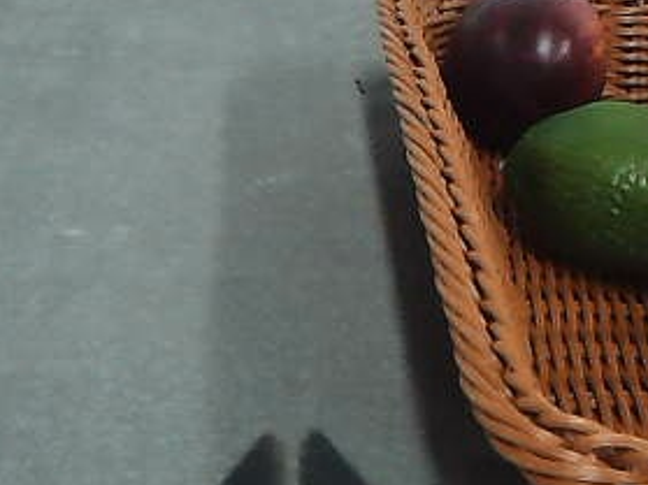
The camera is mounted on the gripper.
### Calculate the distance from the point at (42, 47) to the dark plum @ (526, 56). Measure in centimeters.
23.5

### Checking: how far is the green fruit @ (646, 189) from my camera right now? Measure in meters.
0.312

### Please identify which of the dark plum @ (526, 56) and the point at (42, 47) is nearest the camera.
dark plum @ (526, 56)

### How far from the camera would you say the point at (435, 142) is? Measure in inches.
12.3

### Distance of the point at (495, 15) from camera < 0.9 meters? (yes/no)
yes

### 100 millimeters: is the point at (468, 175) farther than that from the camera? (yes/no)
yes

